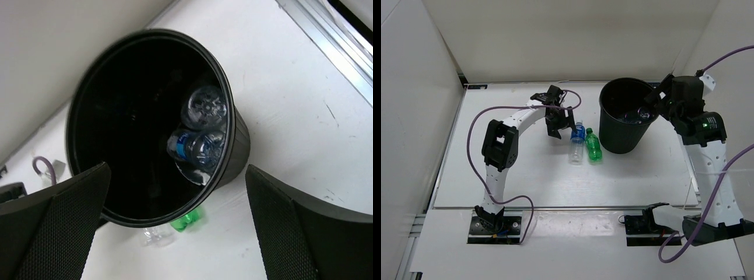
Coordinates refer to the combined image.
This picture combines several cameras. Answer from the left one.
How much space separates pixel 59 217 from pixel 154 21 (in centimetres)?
63.5

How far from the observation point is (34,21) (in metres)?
0.487

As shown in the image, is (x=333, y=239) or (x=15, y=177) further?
(x=15, y=177)

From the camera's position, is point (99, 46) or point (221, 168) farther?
point (99, 46)

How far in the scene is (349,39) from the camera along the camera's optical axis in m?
0.425

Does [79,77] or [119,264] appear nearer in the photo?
[119,264]

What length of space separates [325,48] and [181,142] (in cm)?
33.4

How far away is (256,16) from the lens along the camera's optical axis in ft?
1.632

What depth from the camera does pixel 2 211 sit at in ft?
0.249

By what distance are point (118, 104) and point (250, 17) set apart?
1.169ft

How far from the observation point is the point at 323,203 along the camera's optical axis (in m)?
0.084

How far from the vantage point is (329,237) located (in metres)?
0.062

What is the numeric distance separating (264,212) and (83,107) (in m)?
0.302

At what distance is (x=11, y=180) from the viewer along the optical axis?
2.639 ft

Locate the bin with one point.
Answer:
[236, 146]

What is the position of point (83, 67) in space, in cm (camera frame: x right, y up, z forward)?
(-29.8, 21.8, 65.5)

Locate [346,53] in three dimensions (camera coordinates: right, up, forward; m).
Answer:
(0.299, 0.168, 0.423)

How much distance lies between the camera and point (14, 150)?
2.676 ft
